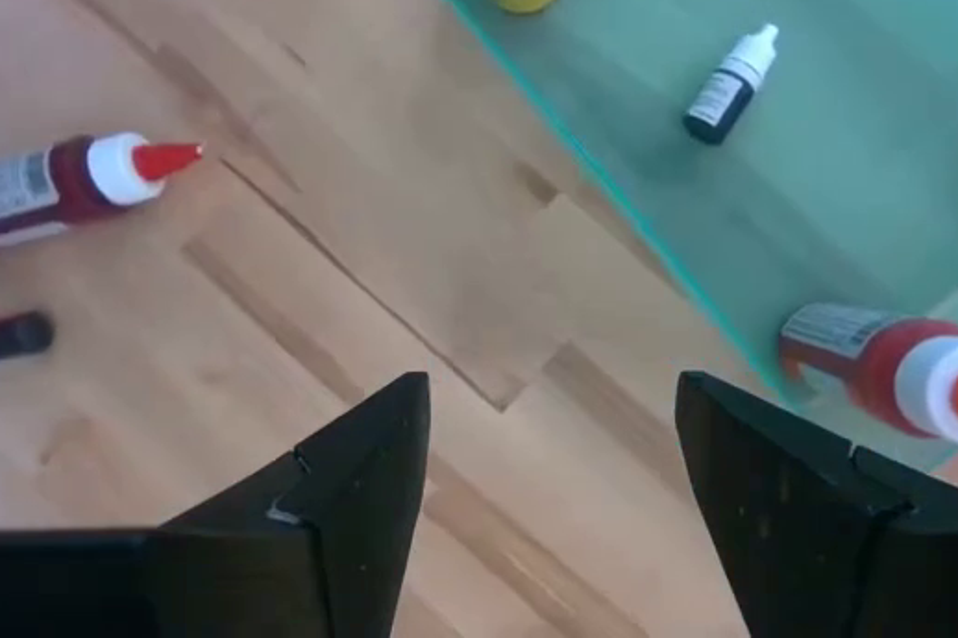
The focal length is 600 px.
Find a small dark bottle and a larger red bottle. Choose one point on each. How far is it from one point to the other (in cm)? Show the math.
Small dark bottle: at (724, 98), depth ≈ 22.8 cm
Larger red bottle: at (8, 204), depth ≈ 24.0 cm
Difference in the image plane ≈ 28.6 cm
Depth difference = 24.0 - 22.8 = 1.2 cm
Straight-line distance = sqrt(difference in the image plane^2 + depth difference^2) = sqrt(28.6^2 + 1.2^2) = 28.6 cm
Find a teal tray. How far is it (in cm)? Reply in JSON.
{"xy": [864, 202], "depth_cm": 24.5}
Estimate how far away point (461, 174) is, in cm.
25.8
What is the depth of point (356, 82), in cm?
25.9
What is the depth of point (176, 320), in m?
0.27
